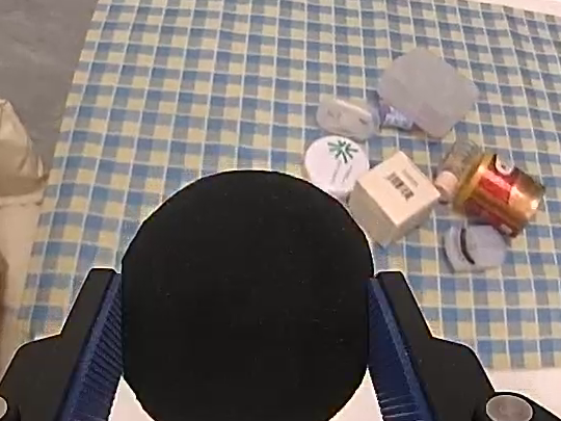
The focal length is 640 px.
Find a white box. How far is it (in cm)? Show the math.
Pixel: (390, 203)
Edges: (372, 169), (415, 229)
Apparent size = √((415 − 372)² + (229 − 169)²) = 74 px
Actual size ≈ 5.9 cm
Depth = focal length × actual size / apparent size = 640 × 5.9 / 74 = 51.0 cm
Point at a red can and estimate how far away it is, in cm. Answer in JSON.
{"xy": [501, 192], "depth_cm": 49.2}
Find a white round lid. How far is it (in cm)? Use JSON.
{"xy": [338, 161], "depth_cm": 53.7}
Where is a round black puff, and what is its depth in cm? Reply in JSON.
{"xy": [245, 296], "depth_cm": 11.3}
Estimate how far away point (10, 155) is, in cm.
52.6
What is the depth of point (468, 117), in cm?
59.5
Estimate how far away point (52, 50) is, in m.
1.19
